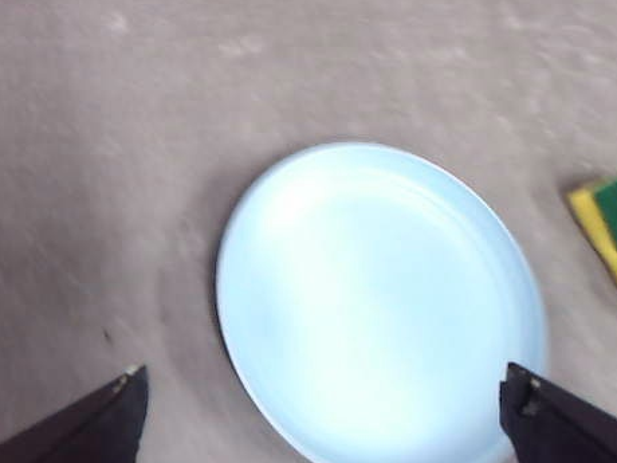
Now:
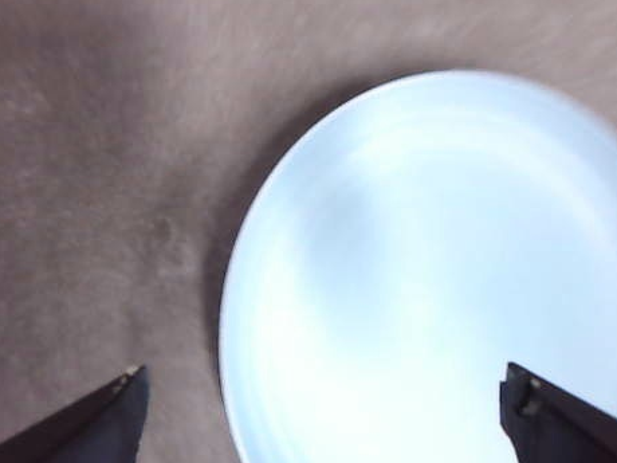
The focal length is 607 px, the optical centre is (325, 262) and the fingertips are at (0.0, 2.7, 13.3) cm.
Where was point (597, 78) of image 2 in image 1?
[470, 164]
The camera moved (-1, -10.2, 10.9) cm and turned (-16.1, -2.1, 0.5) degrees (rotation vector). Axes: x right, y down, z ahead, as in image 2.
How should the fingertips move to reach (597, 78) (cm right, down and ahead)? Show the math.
Same point in image 1: (470, 164)
Lens distortion: small
Without the rotation = (470, 164) rotated by (16.1, 2.1, -0.5) degrees = (507, -28)
Shift in y = -28 - 78 = -106 px
Pixels from centre = -28 - 262 = -290 px
Depth = (focal length × move down - pixels from centre × move ahead) / shift = (607 × (-10.2) - (-290) × 10.9) / (-106) = (-6191.4 - (-3161)) / (-106) = -3030.4 / (-106) = 28.6 cm
Right of the camera = (x - centre x) × depth / focal length = (597 - 325) × 28.6 / 607 = 12.8 cm
Down from the camera = (y - centre y) × depth / focal length = (78 - 262) × 28.6 / 607 = -8.7 cm
From the fingertips = (right, down, depth) - fingertips = (12.8, -8.7, 28.6) - (0.0, 2.7, 13.3) = (12.8, -11.4, 15.3) cm
Would closing now pinch that exact spot? no
